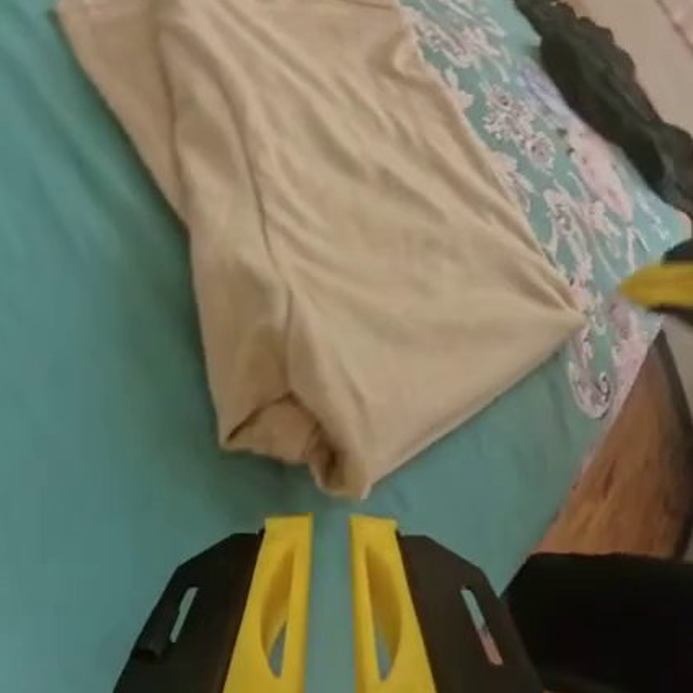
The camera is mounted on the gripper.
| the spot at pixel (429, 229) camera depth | 9.9 inches |
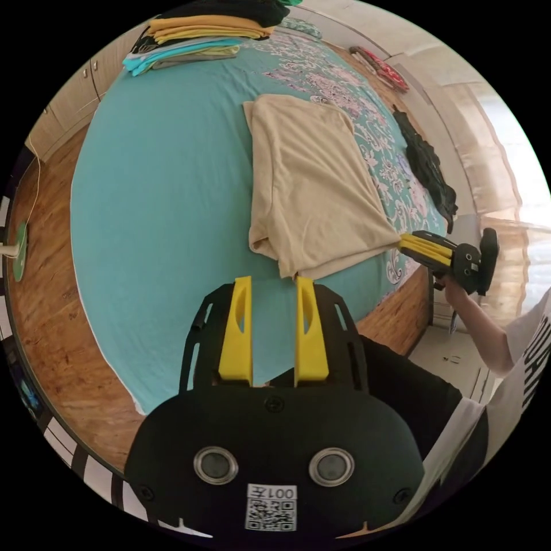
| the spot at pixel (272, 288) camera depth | 7.1 inches |
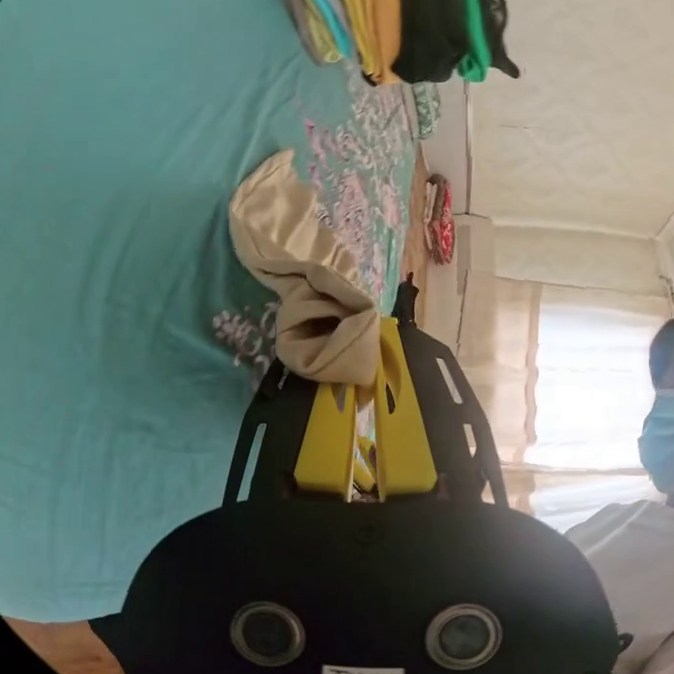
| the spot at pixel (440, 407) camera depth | 3.1 inches |
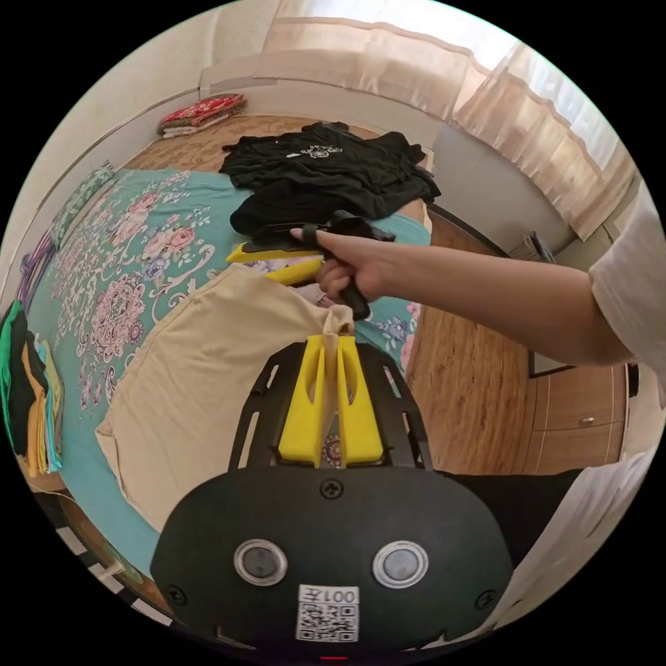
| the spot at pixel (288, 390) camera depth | 3.3 inches |
